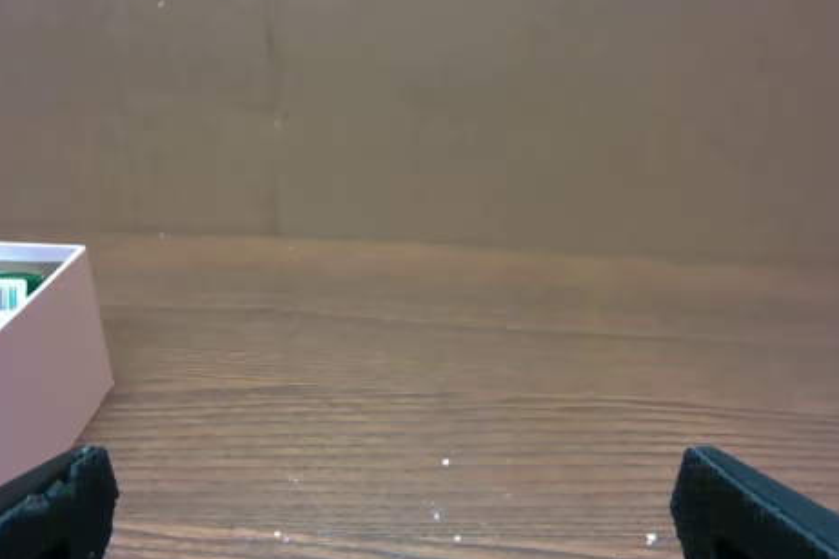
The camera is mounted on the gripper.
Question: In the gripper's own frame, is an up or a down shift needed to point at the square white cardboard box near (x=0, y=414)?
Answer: down

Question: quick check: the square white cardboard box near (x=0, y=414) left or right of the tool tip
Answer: left

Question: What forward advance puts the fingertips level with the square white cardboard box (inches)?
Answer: 5.8 inches

